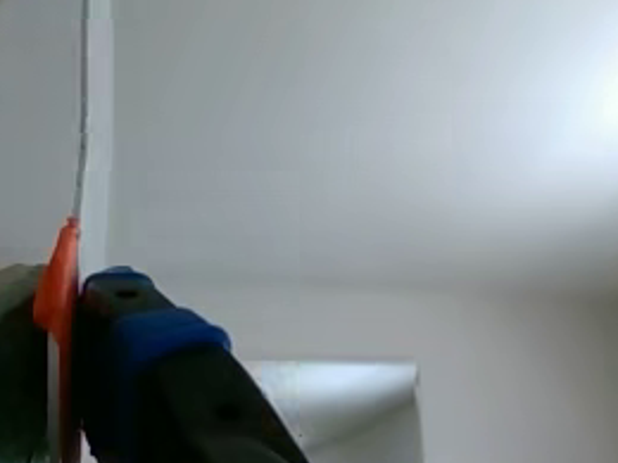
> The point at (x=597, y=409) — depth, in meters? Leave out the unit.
2.71
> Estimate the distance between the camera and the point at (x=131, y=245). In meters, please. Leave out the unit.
2.37
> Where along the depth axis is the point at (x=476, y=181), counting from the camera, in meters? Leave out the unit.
2.11
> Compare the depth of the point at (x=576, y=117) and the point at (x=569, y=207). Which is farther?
point at (x=569, y=207)
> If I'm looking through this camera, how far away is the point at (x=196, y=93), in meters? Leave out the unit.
1.73
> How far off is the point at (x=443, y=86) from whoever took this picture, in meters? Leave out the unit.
1.75
